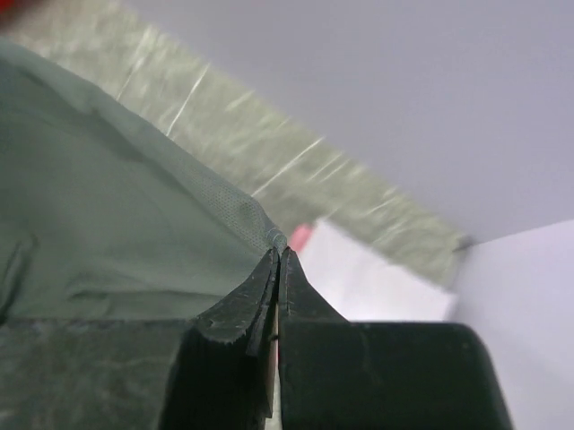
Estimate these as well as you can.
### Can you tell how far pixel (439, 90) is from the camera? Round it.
45 cm

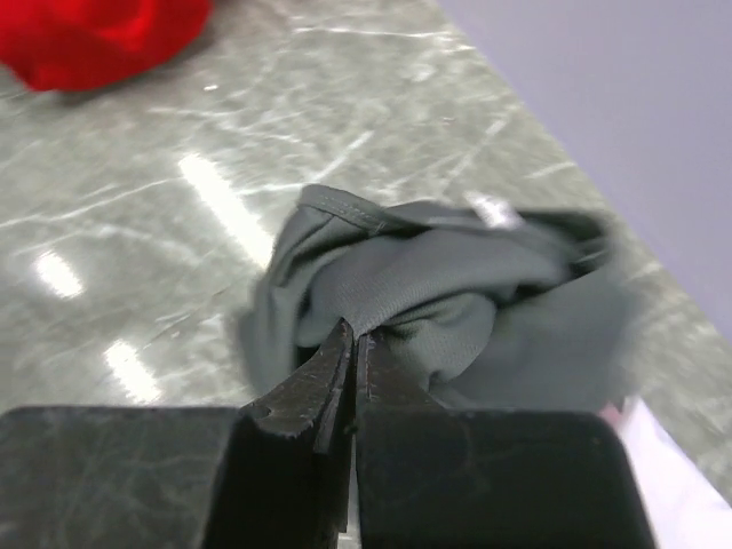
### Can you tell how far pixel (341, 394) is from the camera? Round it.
9 cm

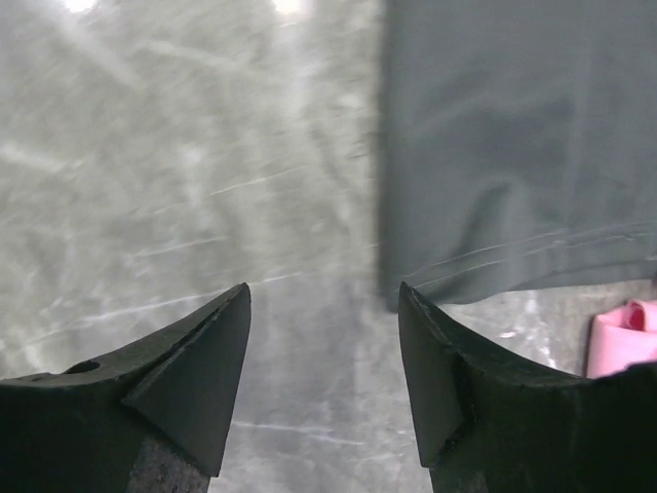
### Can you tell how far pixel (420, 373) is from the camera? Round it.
11 cm

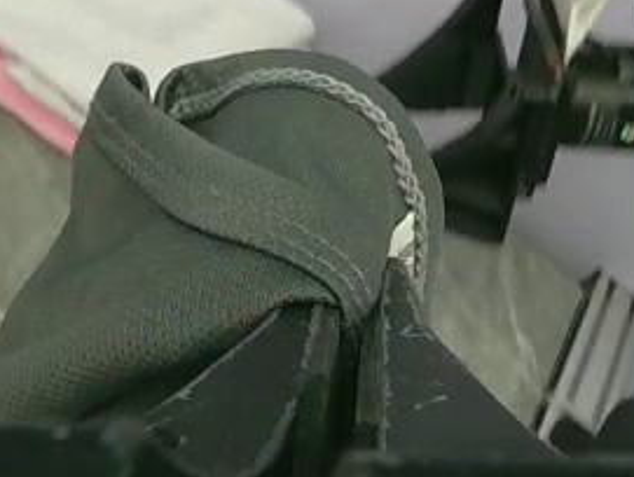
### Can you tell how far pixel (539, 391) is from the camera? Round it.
78 cm

